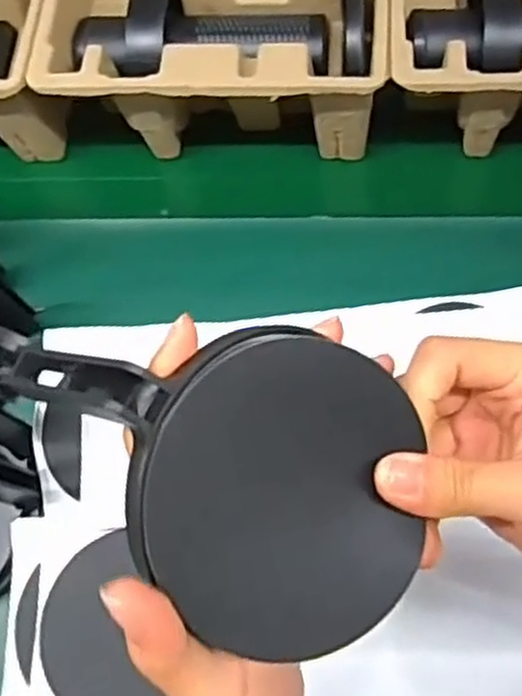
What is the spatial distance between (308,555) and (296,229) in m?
0.34

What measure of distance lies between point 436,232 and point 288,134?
13.3cm

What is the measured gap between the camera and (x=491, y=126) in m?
0.49

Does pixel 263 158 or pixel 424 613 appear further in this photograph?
pixel 263 158

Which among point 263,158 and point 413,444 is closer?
point 413,444

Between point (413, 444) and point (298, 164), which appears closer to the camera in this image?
point (413, 444)

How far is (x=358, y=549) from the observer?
0.844 feet

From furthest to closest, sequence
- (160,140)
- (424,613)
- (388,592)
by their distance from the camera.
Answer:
(160,140) → (424,613) → (388,592)

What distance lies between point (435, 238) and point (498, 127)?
90 mm

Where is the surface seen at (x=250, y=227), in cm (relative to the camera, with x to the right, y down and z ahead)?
(-0.7, -8.9, 55.9)

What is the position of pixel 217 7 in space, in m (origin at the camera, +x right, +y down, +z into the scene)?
(-0.031, -0.240, 0.519)

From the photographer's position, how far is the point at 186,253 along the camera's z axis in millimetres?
564

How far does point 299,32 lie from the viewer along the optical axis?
48.5 cm

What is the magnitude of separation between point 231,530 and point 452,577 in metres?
0.22

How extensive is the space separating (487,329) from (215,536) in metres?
0.27

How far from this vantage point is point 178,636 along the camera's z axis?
0.780 feet

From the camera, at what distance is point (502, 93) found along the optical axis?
461mm

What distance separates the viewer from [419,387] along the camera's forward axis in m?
0.26

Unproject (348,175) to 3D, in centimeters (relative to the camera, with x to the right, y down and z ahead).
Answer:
(6.7, -13.1, 56.8)

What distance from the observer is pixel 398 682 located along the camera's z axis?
1.411 feet

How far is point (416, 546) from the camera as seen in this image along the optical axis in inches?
10.34

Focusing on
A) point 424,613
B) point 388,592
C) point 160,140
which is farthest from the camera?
point 160,140

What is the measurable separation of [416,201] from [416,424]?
343 millimetres
